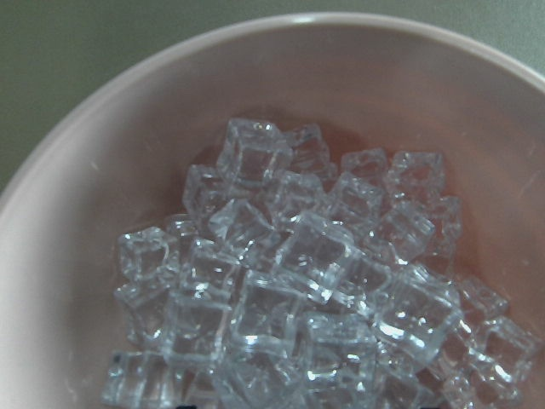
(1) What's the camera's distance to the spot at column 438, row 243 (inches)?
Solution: The z-distance from the camera to the spot at column 438, row 243 is 6.3 inches.
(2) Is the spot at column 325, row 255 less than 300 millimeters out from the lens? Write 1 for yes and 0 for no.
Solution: 1
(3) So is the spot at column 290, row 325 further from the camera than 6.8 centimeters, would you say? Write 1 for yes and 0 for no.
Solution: 1
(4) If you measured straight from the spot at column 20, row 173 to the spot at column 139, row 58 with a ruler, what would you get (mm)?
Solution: The spot at column 20, row 173 and the spot at column 139, row 58 are 121 millimeters apart.
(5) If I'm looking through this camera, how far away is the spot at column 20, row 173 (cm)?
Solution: Measured from the camera, the spot at column 20, row 173 is 10.2 centimeters away.
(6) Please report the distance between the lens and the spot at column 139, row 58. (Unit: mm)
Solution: Relative to the camera, the spot at column 139, row 58 sits at a depth of 203 millimeters.
